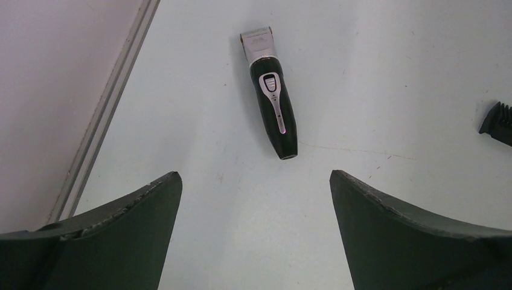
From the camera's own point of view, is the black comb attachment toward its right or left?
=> right
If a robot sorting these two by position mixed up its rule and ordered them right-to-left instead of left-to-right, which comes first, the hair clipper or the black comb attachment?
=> the black comb attachment
